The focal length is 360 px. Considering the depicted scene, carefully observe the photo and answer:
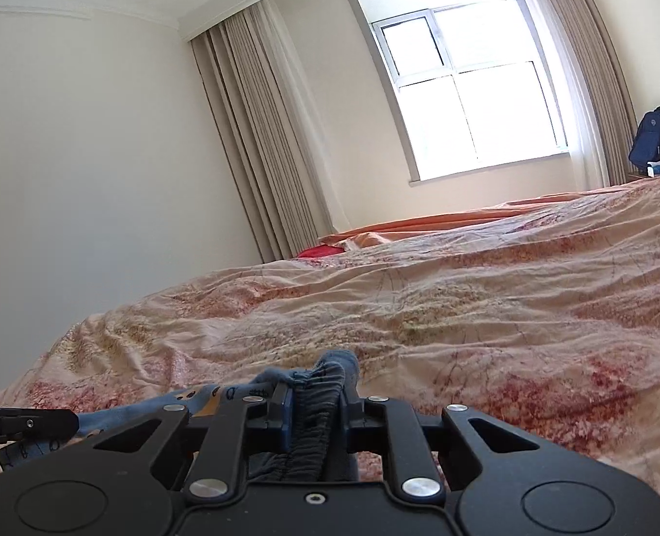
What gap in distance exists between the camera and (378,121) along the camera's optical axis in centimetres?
255.2

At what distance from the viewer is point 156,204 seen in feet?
6.623

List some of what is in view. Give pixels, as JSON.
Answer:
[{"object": "gathered elastic waistband", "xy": [312, 428]}]

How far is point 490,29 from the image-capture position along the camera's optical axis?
259.6cm

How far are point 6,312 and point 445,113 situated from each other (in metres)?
3.401

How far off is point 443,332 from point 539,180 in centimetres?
249.6

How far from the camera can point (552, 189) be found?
7.445 feet

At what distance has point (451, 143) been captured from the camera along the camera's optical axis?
2.978 m

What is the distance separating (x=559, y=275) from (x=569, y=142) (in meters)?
2.487

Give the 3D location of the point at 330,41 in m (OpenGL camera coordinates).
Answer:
(0.016, 1.779, -2.446)

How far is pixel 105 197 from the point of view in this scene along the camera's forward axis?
1661 millimetres

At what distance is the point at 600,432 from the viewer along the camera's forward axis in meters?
0.167

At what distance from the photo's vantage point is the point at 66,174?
1.431 m

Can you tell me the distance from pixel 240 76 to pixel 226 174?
82.5cm

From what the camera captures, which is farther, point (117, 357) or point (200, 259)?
point (200, 259)

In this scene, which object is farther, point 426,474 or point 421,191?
point 421,191

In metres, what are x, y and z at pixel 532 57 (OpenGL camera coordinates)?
(1.865, 1.976, -2.552)

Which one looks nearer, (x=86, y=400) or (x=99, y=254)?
(x=86, y=400)
